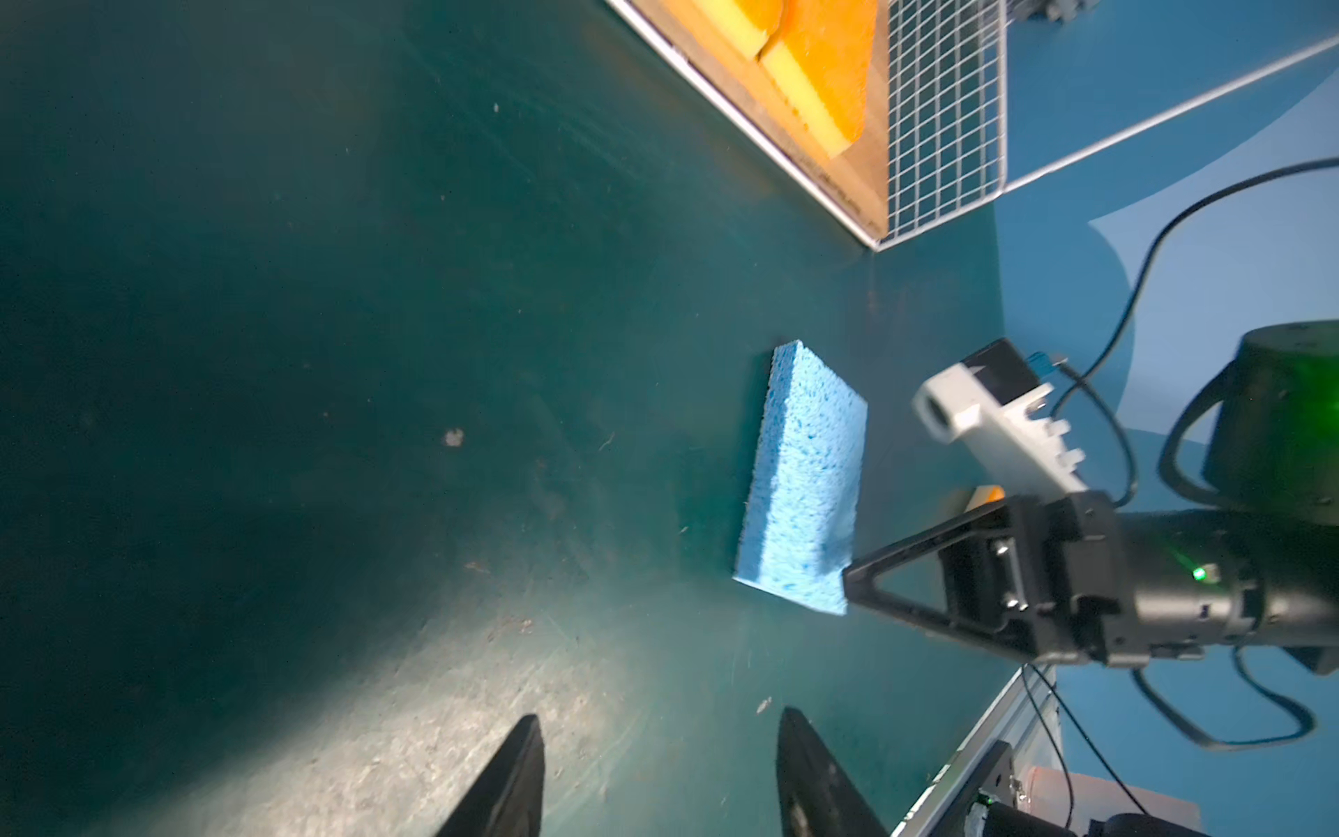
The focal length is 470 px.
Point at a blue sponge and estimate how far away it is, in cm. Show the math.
Pixel: (797, 536)
Edges: (789, 599), (827, 368)
Apparent size = sqrt((827 - 789)^2 + (599 - 368)^2) = 234 px
True size: about 11.7 cm
Distance from the camera = focal length * true size / apparent size = 470 * 11.7 / 234 = 23.5 cm
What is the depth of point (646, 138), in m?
0.204
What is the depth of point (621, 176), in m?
0.195
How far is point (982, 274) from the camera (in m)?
0.483
